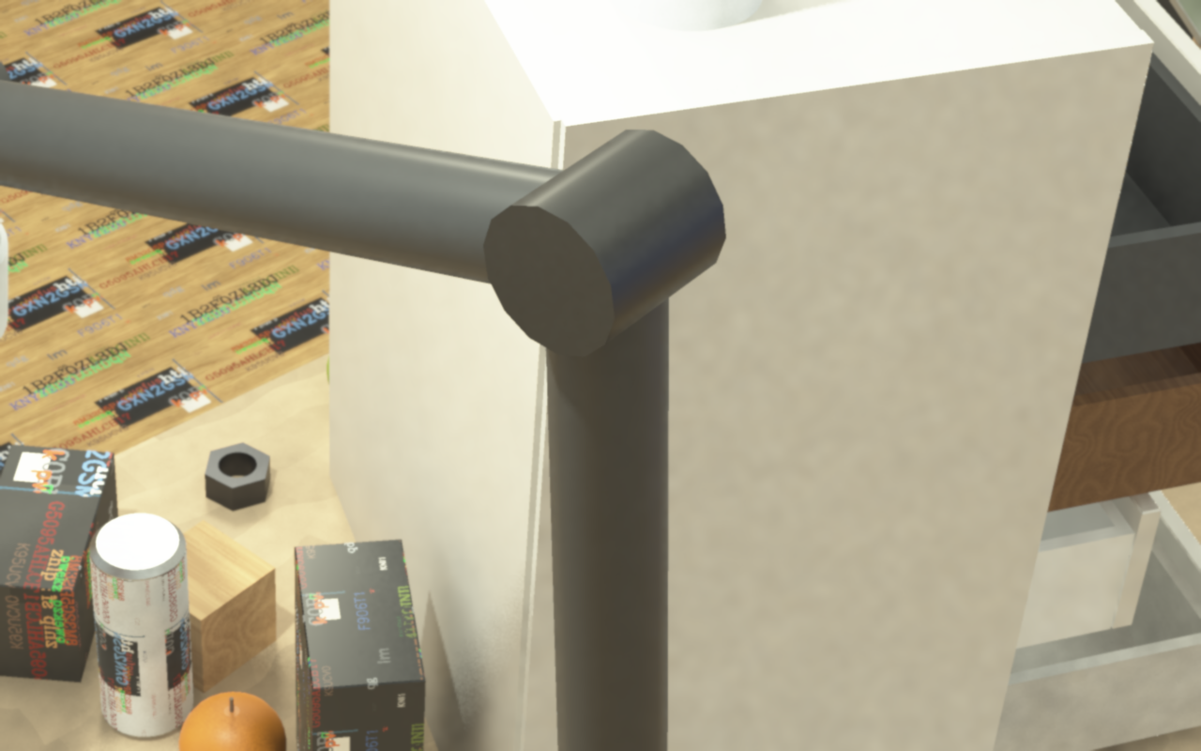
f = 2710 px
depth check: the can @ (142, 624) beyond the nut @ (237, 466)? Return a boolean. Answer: False
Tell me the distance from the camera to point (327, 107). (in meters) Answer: 3.75 meters.
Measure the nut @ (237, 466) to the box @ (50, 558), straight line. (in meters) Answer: 0.20 meters.
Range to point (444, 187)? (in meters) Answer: 0.98 meters.
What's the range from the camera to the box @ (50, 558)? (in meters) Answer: 1.57 meters.
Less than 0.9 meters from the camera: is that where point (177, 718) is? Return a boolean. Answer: False
